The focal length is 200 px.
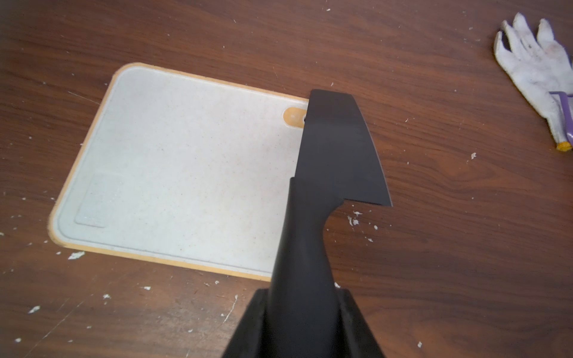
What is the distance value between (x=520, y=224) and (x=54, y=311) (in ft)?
1.689

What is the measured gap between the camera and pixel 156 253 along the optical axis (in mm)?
202

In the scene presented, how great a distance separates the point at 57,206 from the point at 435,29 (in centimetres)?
55.4

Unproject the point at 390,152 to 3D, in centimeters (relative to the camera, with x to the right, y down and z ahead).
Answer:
(12.8, -3.3, 26.2)

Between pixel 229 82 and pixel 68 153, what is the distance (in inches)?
7.60

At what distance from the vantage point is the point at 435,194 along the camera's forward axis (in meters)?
0.252

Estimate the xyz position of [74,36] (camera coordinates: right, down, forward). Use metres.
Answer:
(-0.282, -0.172, 0.259)

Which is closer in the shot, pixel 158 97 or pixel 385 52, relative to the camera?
pixel 158 97

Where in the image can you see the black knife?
(334, 149)

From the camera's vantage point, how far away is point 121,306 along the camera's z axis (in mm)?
190

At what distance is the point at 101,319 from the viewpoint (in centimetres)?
18.6

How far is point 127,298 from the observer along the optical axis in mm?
192

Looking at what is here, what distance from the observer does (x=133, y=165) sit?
22.2cm

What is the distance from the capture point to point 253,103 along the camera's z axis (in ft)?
0.843

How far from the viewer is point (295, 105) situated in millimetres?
263

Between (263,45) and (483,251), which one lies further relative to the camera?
(263,45)

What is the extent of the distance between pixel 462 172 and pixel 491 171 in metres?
0.044
